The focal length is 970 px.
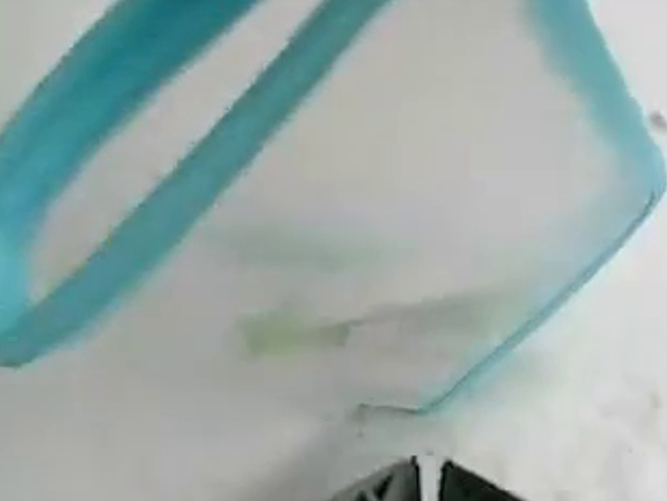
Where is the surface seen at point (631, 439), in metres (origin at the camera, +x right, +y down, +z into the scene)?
(0.106, 0.068, 0.336)

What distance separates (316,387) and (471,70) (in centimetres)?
16.9

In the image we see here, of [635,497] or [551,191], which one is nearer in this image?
[635,497]

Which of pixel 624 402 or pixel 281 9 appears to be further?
pixel 281 9

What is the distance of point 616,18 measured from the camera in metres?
0.447

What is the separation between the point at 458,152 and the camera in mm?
423

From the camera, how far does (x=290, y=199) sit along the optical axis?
1.396 feet

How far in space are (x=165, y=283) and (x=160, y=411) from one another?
5.7cm

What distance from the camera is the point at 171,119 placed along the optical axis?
462 millimetres

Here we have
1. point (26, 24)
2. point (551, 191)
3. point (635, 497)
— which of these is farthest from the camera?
point (26, 24)

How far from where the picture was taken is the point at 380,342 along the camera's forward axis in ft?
1.243

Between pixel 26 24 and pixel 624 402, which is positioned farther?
pixel 26 24

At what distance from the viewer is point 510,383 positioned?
14.05 inches

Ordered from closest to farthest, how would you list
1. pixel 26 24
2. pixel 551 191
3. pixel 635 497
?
1. pixel 635 497
2. pixel 551 191
3. pixel 26 24

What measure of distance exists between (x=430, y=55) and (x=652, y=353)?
0.596 feet

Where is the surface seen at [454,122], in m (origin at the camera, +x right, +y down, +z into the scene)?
(0.053, -0.057, 0.432)

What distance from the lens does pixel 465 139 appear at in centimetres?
42.6

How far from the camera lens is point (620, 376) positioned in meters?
0.349

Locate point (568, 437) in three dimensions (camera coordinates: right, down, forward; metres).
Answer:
(0.084, 0.067, 0.341)

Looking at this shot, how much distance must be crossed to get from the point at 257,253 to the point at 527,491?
0.497ft

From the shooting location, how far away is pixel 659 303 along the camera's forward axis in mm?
363

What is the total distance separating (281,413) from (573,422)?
10.9 cm

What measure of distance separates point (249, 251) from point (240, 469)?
0.095 metres
